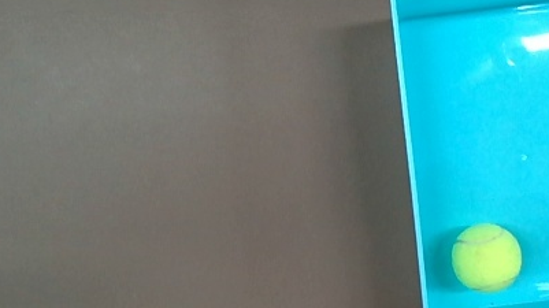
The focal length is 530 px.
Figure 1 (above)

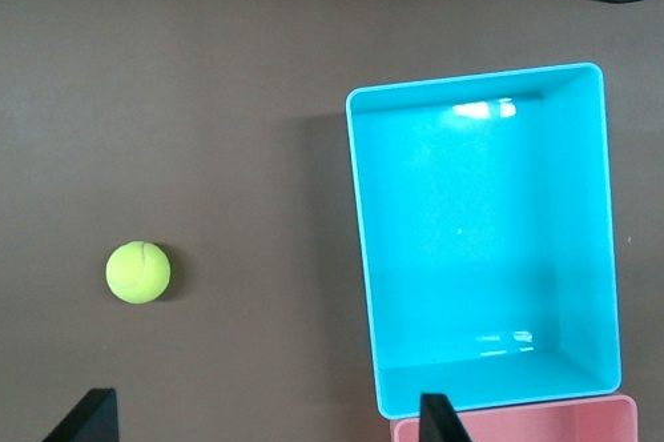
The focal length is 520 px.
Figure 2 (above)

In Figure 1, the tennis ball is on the right.
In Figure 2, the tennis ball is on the left.
